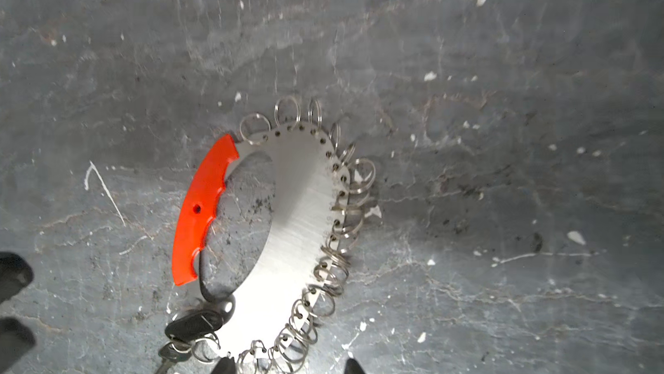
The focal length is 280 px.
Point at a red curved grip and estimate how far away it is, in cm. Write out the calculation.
Position in the image: (199, 208)
Edges: (174, 283), (226, 134)
Apparent size = √((226 - 174)² + (283 - 134)²) = 158 px
Actual size ≈ 11.8 cm
Depth = focal length × actual size / apparent size = 280 × 11.8 / 158 = 20.9 cm
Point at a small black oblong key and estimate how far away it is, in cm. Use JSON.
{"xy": [202, 322], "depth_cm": 20.9}
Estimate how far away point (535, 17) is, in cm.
17.0
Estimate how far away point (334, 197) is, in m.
0.198
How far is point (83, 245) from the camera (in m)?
0.256
